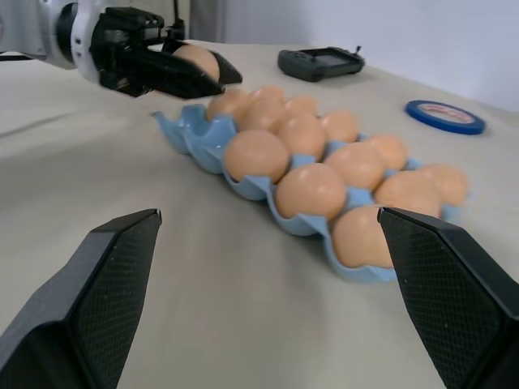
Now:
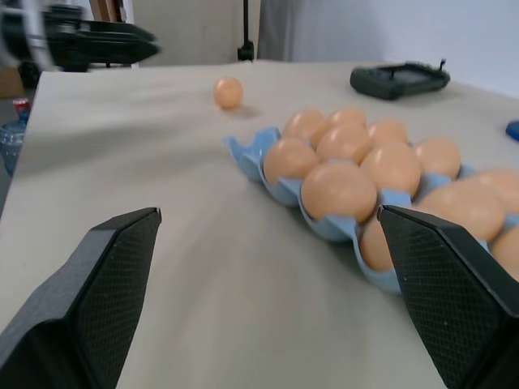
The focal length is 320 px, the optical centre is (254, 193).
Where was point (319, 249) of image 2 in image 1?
[241, 209]
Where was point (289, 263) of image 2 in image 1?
[215, 222]
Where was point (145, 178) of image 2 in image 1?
[74, 154]
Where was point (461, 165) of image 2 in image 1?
[358, 133]
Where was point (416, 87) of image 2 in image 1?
[335, 69]
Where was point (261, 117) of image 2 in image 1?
hidden
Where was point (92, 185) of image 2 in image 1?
[17, 162]
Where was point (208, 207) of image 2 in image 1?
[140, 178]
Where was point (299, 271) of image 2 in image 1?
[224, 227]
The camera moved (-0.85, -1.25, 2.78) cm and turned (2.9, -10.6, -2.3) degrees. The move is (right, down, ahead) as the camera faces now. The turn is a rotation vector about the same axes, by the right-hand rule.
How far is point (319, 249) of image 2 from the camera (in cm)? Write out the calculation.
Match in image 1: (241, 209)
Lens distortion: small
With the camera's turn undone = (241, 209) rotated by (-2.9, 10.6, 2.3) degrees = (300, 226)
Shift in y = 226 - 249 = -23 px
Pixels from centre = 226 - 193 = 33 px
Depth = (focal length × move down - pixels from centre × move ahead) / shift = (320 × (-1.25) - 33 × 2.78) / (-23) = (-400 - 91.74) / (-23) = -491.74 / (-23) = 21.4 cm
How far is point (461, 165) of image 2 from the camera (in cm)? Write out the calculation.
Match in image 1: (358, 133)
Lens distortion: small
With the camera's turn undone = (358, 133) rotated by (-2.9, 10.6, 2.3) degrees = (430, 151)
Shift in x = 430 - 461 = -31 px
Pixels from centre = 430 - 254 = 176 px
Depth = (focal length × move right - pixels from centre × move ahead) / shift = (320 × (-0.85) - 176 × 2.78) / (-31) = (-272 - 489.28) / (-31) = -761.28 / (-31) = 24.6 cm
